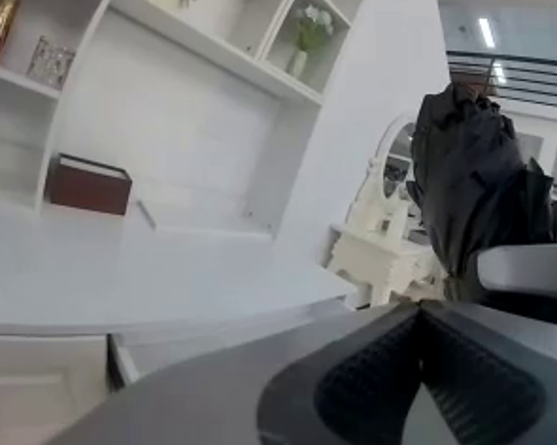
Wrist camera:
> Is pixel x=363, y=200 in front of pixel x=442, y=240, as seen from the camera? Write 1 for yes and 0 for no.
0
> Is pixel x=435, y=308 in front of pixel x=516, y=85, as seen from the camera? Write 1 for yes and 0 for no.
1
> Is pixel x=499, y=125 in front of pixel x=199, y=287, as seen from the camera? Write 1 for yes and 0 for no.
1
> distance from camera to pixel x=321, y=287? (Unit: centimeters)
80.9 cm.
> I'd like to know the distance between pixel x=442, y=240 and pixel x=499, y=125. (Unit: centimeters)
8.9 cm.
